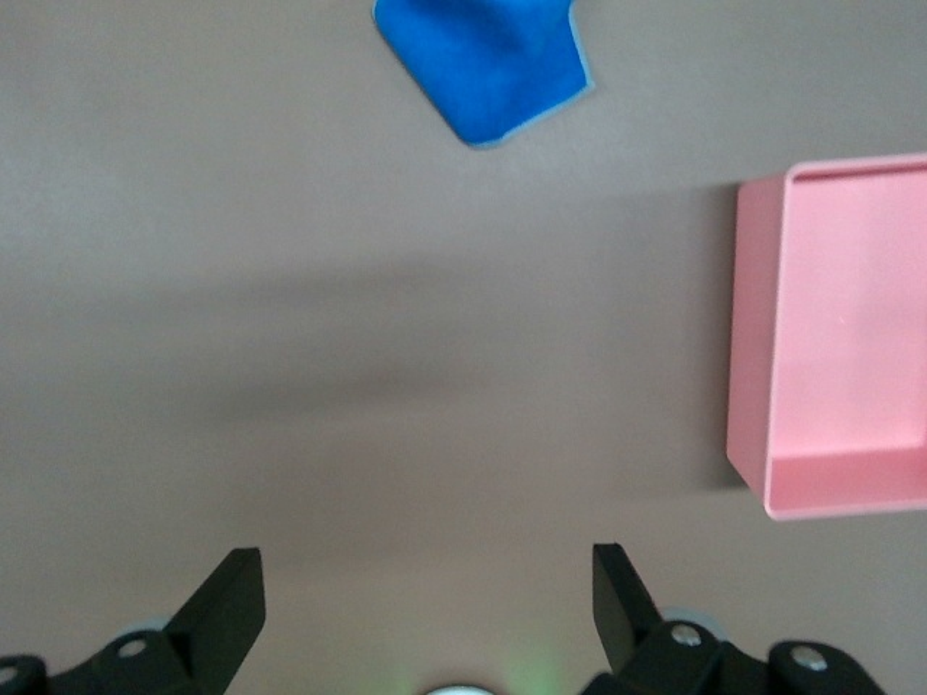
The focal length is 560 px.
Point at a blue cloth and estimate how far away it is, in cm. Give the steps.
Position in the image: (497, 64)
Edge pixels: (410, 73), (588, 73)
Span in the image = 588 − 410 = 178 px
Real span ≈ 16.4 cm
Distance from the camera = focal length × real span ÷ span in the image = 560 × 16.4 ÷ 178 = 51.6 cm
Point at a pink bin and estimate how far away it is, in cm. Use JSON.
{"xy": [829, 343], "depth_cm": 58.9}
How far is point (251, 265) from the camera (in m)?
0.561
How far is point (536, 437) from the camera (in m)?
0.613
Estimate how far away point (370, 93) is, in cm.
52.2
